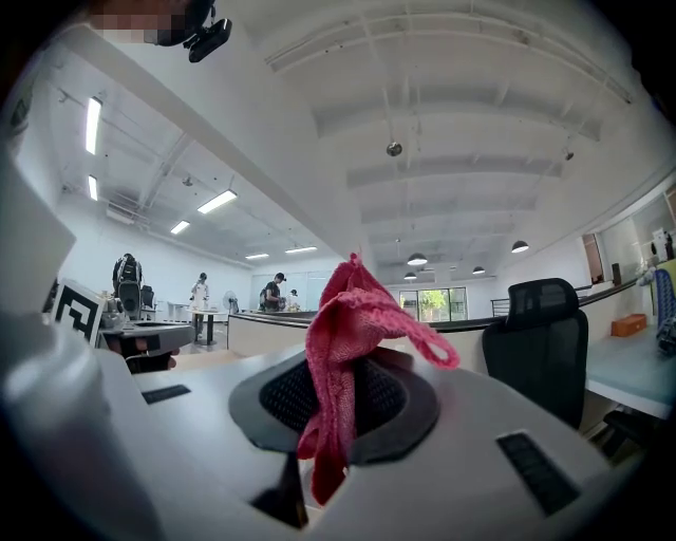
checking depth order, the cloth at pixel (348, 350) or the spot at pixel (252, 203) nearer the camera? cloth at pixel (348, 350)
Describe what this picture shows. A gripper holds up a pinkish-red cloth in a bright, white-walled office or workshop, with a black chair to the right and a few people in the background.
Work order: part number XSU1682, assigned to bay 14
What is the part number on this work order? XSU1682
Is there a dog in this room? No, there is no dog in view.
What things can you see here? I can see a pinkish-red cloth, a gripper, a black office chair, desks, ceiling lights, a window, a black-and-white marker and some people.
